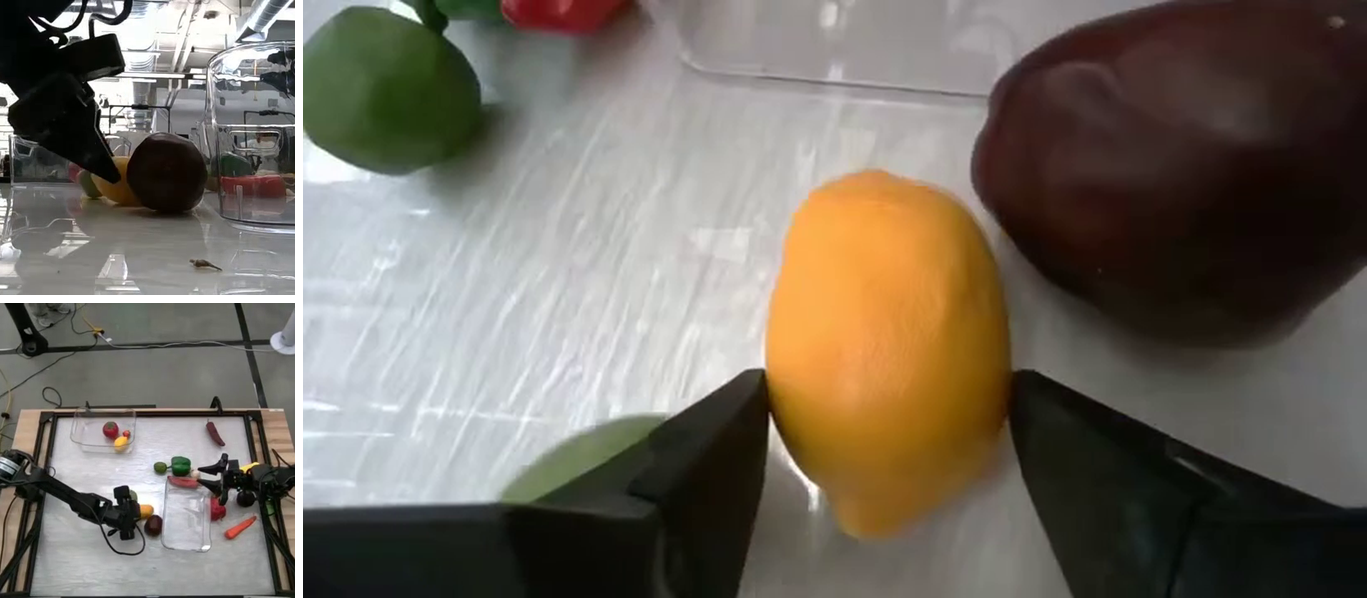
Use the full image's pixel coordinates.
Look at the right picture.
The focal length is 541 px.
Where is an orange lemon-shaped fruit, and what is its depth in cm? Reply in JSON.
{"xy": [884, 347], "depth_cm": 9.3}
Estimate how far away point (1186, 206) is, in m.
0.084
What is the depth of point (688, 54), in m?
0.196
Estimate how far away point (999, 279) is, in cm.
11.1
